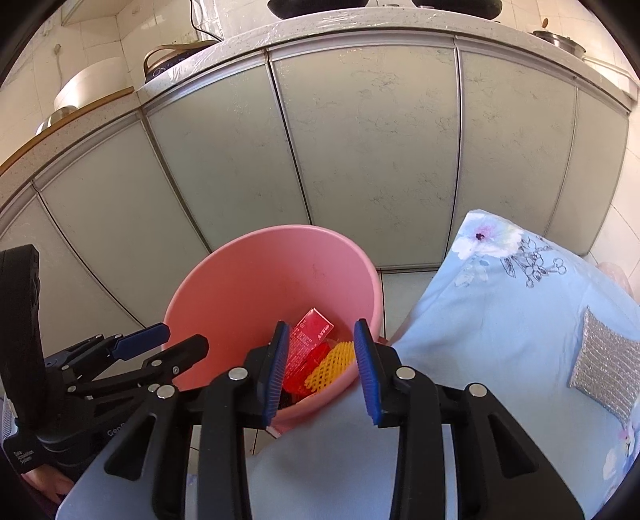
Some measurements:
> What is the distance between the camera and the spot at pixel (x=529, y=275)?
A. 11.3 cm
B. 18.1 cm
B.
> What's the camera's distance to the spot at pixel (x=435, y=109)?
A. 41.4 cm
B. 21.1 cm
A.
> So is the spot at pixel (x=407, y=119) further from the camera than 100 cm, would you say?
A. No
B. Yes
A.
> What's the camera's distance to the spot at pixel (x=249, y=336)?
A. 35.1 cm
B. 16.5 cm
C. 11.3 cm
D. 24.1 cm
A.
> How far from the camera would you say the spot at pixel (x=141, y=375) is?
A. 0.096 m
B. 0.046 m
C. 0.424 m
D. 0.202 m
A.
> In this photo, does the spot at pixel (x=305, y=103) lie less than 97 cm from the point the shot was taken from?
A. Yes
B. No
A.
